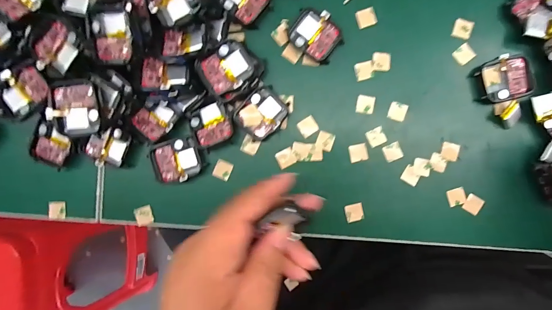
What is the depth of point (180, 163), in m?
0.265
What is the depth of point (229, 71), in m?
0.244
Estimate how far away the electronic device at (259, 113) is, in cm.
26.8
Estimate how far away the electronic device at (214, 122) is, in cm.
26.5
